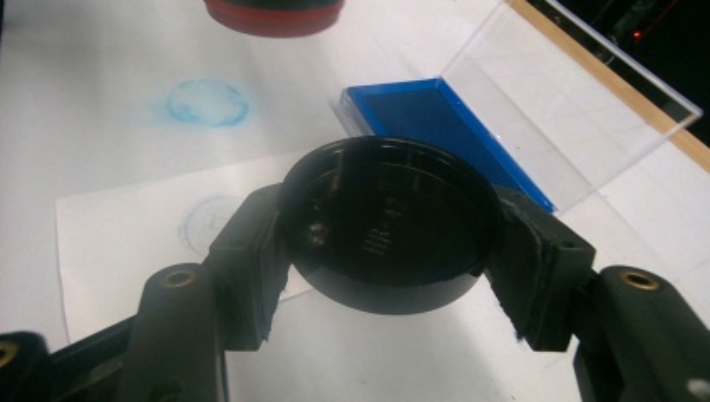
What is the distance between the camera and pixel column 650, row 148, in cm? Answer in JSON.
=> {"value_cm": 19.5}
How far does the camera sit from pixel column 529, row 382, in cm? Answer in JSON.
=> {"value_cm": 17.0}
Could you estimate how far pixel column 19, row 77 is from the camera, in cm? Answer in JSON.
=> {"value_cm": 20.8}
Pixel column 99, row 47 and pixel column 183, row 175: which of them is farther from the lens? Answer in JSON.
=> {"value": "pixel column 99, row 47"}
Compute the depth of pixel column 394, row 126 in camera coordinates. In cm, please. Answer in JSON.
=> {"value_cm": 23.7}
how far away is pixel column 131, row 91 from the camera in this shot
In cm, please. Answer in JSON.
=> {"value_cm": 22.2}
